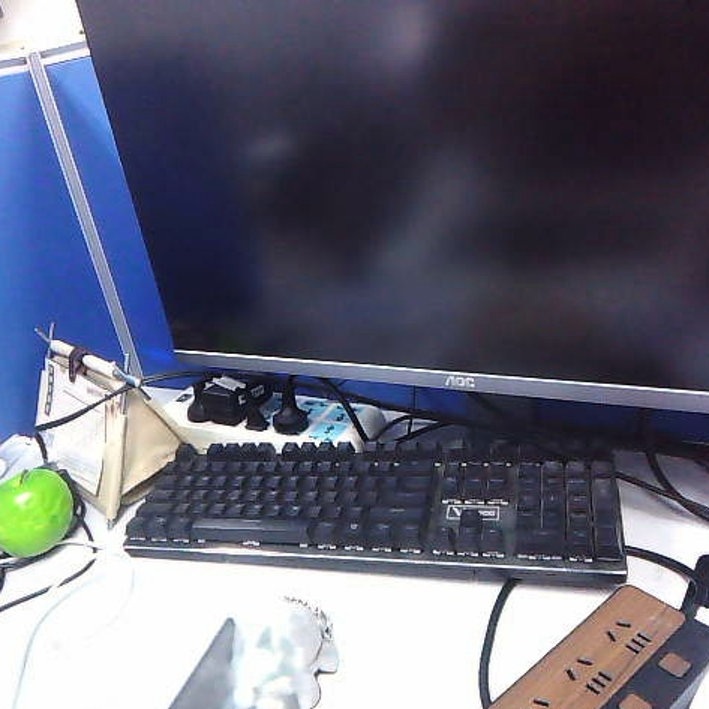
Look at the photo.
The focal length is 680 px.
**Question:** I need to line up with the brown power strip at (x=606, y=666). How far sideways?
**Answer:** Right: 18.6 centimeters

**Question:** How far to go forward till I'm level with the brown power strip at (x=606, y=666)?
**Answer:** Around 19.8 centimeters

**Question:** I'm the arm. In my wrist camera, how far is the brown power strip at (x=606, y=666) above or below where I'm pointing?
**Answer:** Down: 29.5 centimeters

